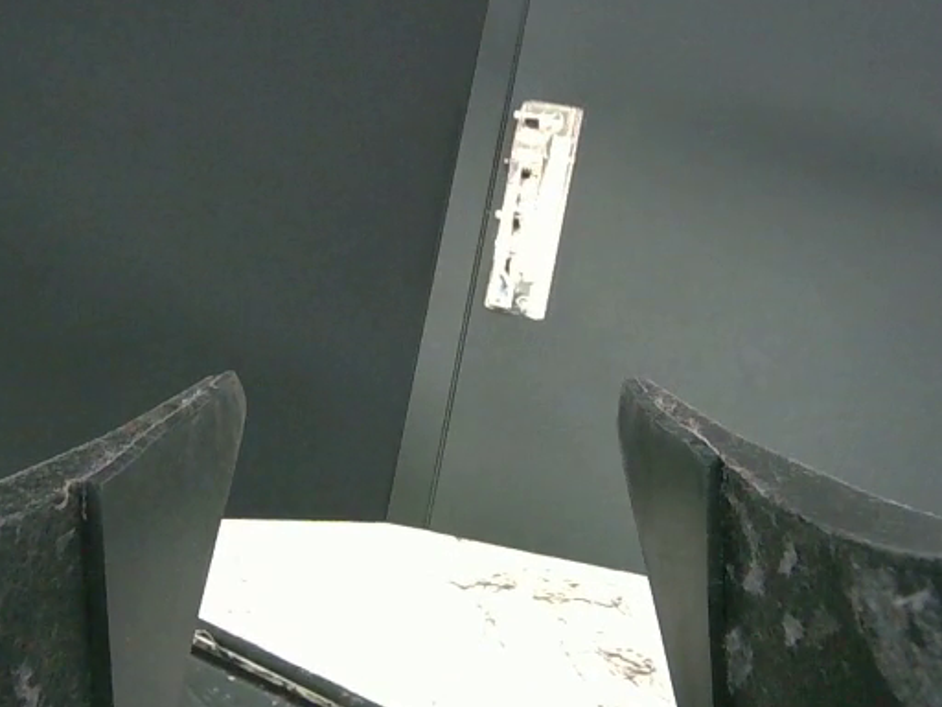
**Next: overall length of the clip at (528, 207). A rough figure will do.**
10 cm

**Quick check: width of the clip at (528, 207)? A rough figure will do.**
3 cm

